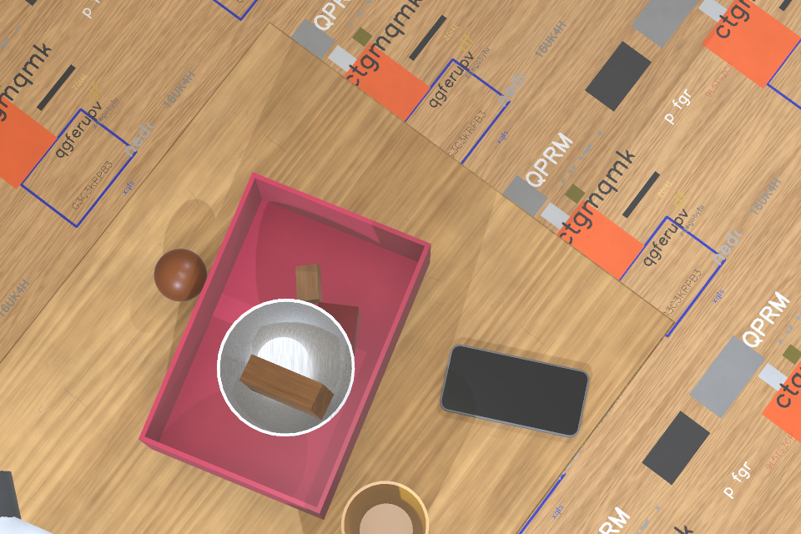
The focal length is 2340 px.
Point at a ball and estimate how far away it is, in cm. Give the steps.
Pixel: (180, 274)
Edge pixels: (169, 299), (190, 250)
Span in pixels = sqrt((190 - 169)^2 + (299 - 250)^2) = 53 px
True span ≈ 5.6 cm
Depth = focal length * true span / span in pixels = 2340 * 5.6 / 53 = 247.2 cm
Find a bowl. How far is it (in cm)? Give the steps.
Pixel: (293, 349)
Edge pixels: (217, 367), (354, 367)
Span in pixels = 354 - 217 = 137 px
True span ≈ 14.2 cm
Depth = focal length * true span / span in pixels = 2340 * 14.2 / 137 = 242.5 cm
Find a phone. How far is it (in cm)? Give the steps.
Pixel: (514, 390)
Edge pixels: (444, 376), (583, 405)
Span in pixels = sqrt((583 - 444)^2 + (405 - 376)^2) = 142 px
True span ≈ 15.2 cm
Depth = focal length * true span / span in pixels = 2340 * 15.2 / 142 = 250.5 cm
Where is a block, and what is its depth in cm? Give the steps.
Pixel: (309, 283)
Edge pixels: (308, 265), (309, 302)
Span in pixels = sqrt((309 - 308)^2 + (302 - 265)^2) = 37 px
True span ≈ 4.1 cm
Depth = focal length * true span / span in pixels = 2340 * 4.1 / 37 = 259.3 cm
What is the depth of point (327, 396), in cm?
241.2
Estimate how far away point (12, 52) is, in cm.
341.4
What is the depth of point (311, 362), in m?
2.462
